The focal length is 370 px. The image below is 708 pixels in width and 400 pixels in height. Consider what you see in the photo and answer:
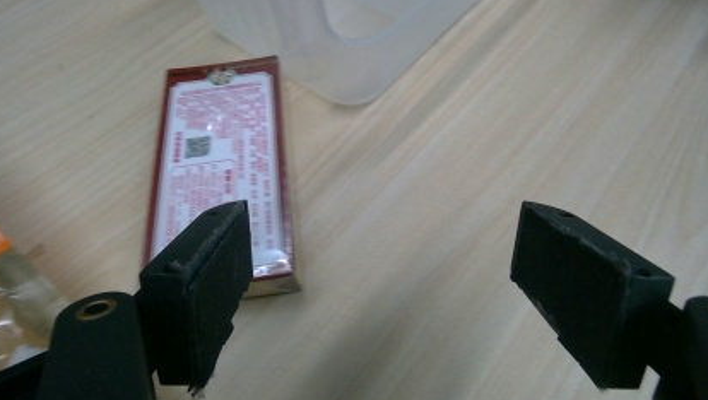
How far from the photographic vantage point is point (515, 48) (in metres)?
0.23

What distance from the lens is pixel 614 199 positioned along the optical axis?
178 millimetres

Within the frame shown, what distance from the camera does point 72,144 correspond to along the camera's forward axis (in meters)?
0.20

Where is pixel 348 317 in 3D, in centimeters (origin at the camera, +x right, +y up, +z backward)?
(-0.3, -4.9, -15.5)

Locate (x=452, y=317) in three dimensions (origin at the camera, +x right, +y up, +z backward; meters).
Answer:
(0.041, -0.049, -0.155)

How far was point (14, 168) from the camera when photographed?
19.4 cm

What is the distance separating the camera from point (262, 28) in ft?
0.61

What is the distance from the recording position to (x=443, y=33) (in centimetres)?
23.2

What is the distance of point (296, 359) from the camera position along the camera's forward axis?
148 millimetres

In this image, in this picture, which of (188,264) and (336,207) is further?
(336,207)

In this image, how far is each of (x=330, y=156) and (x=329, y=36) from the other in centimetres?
6.0

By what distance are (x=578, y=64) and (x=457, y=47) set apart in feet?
0.24

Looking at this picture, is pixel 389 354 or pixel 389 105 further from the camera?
pixel 389 105

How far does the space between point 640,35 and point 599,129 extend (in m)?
0.09

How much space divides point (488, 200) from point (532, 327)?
0.06 metres

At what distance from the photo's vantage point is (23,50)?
0.781 feet

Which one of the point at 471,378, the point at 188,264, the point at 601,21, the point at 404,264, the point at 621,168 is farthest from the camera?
the point at 601,21

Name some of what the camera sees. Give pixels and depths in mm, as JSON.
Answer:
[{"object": "box", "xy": [221, 170], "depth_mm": 163}]
